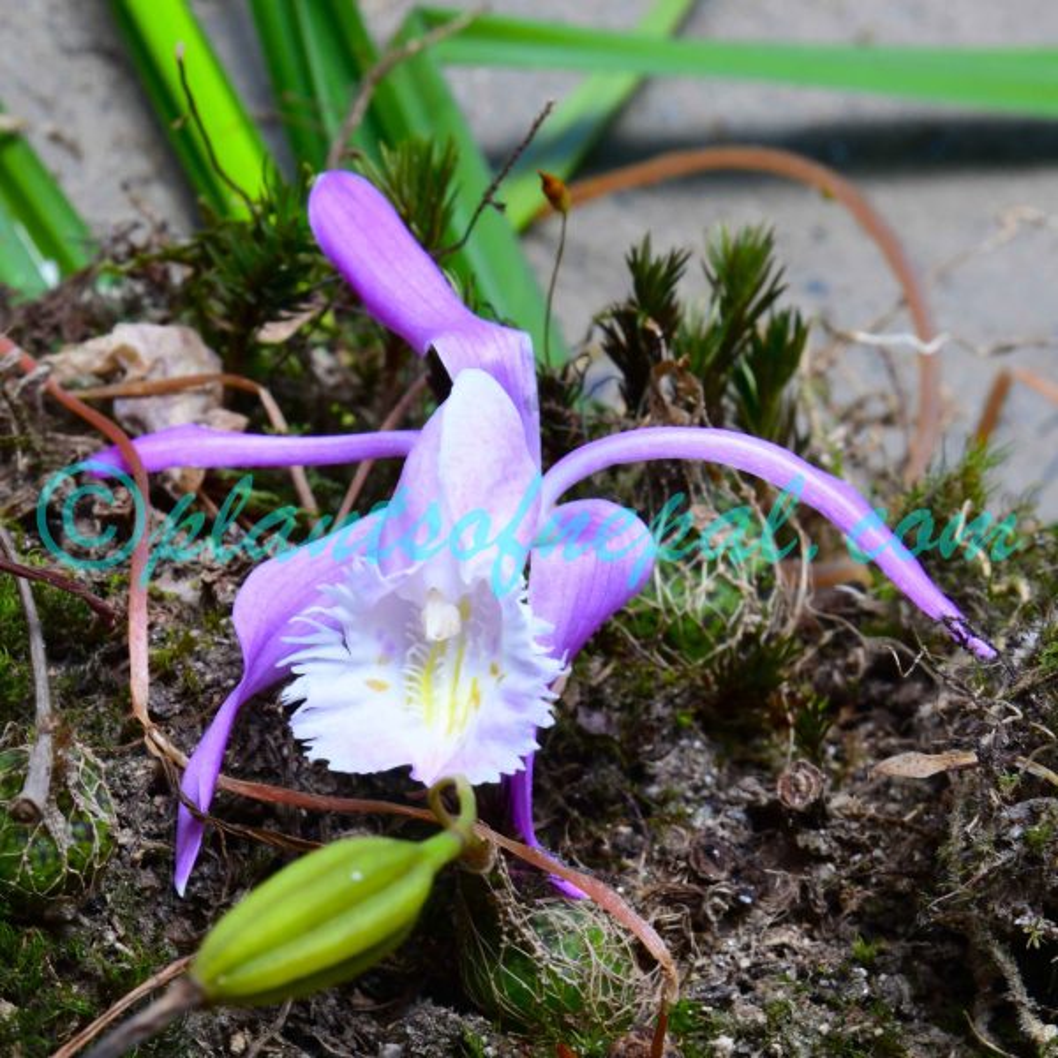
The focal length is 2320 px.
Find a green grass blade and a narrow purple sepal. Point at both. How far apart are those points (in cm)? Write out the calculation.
Green grass blade: at (492, 231), depth ≈ 27.0 cm
Narrow purple sepal: at (790, 484), depth ≈ 20.2 cm
Gap in the image plane ≈ 4.1 cm
Depth gap = 27.0 − 20.2 = 6.8 cm
Distance = √(gap in the image plane² + depth gap²) = √(4.1² + 6.8²) = 7.9 cm
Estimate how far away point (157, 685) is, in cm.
21.1
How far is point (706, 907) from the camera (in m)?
0.211
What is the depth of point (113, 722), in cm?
20.8
